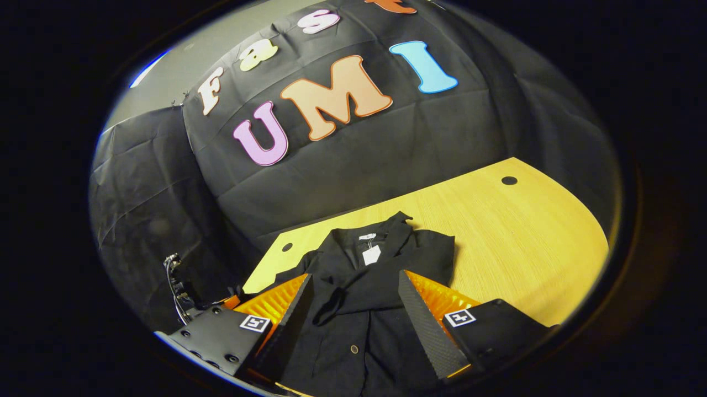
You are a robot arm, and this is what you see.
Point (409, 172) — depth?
~64.2 cm.
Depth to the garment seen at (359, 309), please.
~29.1 cm.
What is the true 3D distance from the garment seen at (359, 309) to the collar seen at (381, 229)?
~25.3 cm.
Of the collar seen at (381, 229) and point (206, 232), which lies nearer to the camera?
The collar seen at (381, 229).
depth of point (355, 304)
~30.3 cm.
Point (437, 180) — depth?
~62.9 cm.
